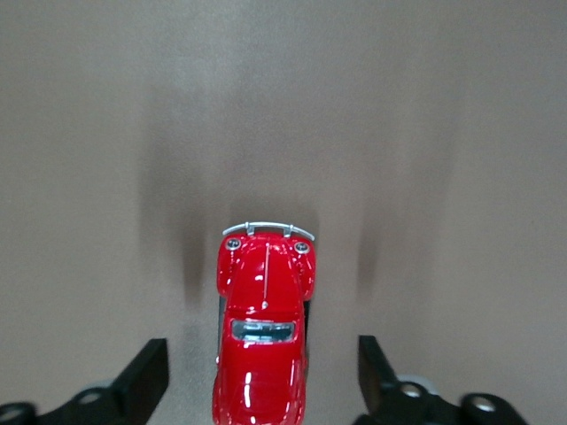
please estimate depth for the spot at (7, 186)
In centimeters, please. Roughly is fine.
16 cm.
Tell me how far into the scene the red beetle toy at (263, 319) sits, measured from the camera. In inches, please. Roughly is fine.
5 in.
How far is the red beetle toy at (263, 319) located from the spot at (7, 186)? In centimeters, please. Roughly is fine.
13 cm.
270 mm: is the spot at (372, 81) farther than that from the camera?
Nope.
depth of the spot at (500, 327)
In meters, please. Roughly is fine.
0.18 m.
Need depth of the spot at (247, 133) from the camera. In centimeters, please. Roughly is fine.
16 cm.
